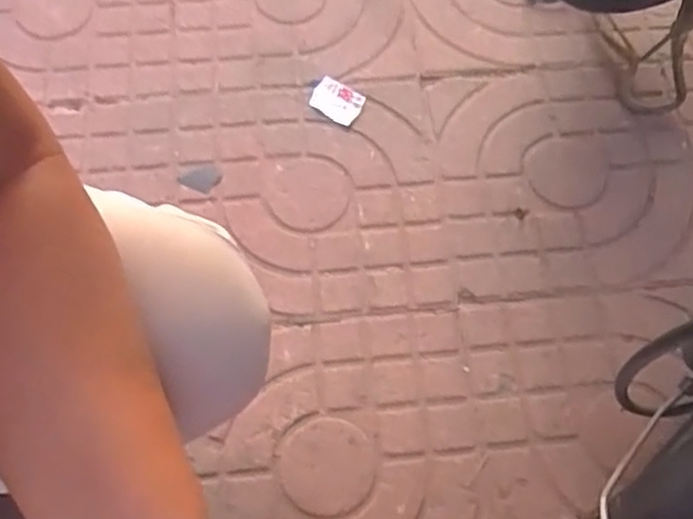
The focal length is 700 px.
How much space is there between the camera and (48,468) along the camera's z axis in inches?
11.03

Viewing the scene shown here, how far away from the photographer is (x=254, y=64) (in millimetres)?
857

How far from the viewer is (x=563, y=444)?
0.67 meters

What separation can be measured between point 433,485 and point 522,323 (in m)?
0.19

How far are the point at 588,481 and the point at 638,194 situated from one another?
0.33 m

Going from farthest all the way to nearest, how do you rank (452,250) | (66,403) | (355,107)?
(355,107) → (452,250) → (66,403)

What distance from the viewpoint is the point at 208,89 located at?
2.769ft

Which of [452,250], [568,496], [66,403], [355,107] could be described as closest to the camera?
[66,403]

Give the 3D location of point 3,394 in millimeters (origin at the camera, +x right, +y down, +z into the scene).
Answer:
(-136, 54, 281)

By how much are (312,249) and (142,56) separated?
0.33 meters

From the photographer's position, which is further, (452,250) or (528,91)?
(528,91)

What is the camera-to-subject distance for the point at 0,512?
2.101 ft

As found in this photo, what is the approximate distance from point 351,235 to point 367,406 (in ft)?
0.62

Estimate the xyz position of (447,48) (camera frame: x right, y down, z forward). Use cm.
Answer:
(12.7, -26.3, 88.5)

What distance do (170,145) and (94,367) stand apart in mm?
559

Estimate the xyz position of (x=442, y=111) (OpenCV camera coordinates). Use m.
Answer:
(0.114, -0.175, 0.833)

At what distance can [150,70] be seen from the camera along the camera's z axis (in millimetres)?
857

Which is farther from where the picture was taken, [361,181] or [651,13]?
[651,13]

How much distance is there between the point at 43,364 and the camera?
0.920 ft

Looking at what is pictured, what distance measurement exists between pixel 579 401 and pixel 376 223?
27.8 cm

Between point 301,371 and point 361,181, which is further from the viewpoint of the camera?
point 361,181

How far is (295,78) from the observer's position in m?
0.85

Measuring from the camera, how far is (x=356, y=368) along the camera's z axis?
702 millimetres
